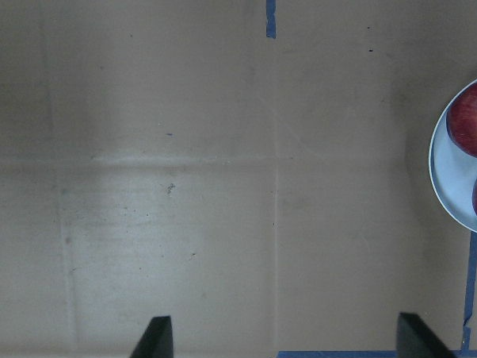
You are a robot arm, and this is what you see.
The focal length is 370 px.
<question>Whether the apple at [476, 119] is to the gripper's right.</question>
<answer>Yes</answer>
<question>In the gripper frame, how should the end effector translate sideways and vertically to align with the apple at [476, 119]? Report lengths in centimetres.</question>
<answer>19.2 cm to the right and 10.6 cm up</answer>
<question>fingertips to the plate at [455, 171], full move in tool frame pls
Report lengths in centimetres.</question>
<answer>20.7 cm to the right, 5.5 cm up and 25.6 cm forward</answer>
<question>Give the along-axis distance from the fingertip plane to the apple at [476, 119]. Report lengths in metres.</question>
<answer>0.195 m</answer>
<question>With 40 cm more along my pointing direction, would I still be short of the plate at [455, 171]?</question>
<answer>No</answer>
